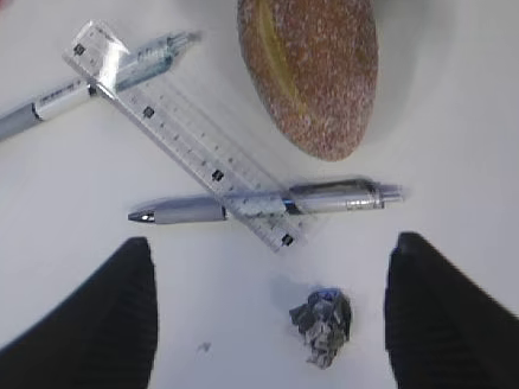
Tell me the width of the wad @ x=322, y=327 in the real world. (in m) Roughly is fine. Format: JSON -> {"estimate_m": 0.03}
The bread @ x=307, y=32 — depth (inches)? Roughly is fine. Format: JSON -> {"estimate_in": 10}
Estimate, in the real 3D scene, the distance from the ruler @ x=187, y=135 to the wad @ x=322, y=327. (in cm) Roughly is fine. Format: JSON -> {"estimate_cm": 12}
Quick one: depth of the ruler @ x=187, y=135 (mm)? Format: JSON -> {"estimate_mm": 310}
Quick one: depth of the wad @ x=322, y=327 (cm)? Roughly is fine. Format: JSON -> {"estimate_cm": 29}
